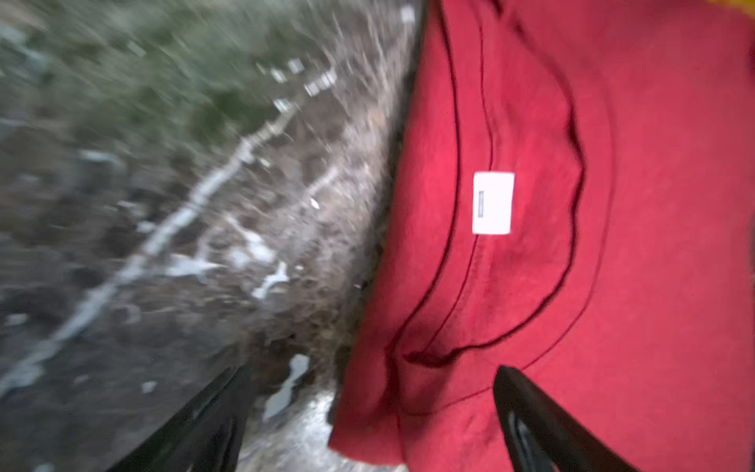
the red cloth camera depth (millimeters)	125
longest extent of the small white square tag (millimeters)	26
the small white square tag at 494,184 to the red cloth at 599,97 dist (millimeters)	67
